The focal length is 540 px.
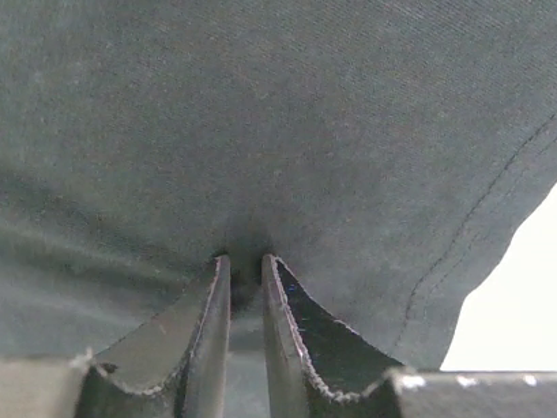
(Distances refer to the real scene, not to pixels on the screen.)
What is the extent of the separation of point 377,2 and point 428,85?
2.3 cm

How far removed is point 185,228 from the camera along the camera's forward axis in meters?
0.135

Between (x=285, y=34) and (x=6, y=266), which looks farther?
(x=6, y=266)

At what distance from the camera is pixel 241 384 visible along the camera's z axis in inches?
6.99

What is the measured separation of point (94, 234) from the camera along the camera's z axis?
13.2cm

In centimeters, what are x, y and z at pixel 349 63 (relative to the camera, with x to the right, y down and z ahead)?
(1.5, -3.1, 11.5)

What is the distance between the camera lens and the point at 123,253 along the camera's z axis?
0.138 metres

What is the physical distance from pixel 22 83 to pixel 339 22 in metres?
0.066

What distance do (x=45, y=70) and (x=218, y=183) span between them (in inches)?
1.80

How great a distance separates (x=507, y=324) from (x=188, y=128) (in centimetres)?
13.5

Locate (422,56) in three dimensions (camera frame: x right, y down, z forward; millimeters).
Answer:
(31, -33, 116)

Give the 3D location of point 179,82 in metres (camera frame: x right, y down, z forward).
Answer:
(-0.021, -0.027, 0.112)

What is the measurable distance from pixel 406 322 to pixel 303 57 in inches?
3.82

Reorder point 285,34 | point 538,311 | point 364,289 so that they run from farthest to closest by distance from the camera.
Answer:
point 538,311 > point 364,289 > point 285,34

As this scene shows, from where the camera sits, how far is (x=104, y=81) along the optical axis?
10.9 centimetres

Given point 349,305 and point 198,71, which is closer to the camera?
point 198,71

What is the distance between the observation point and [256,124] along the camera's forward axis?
12.1 centimetres

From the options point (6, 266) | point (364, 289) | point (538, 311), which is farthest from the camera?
point (538, 311)

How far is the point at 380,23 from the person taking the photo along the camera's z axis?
0.110m

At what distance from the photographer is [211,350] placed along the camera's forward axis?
3.41 inches

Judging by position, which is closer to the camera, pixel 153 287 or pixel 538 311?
pixel 153 287

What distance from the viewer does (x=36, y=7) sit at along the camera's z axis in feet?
0.321
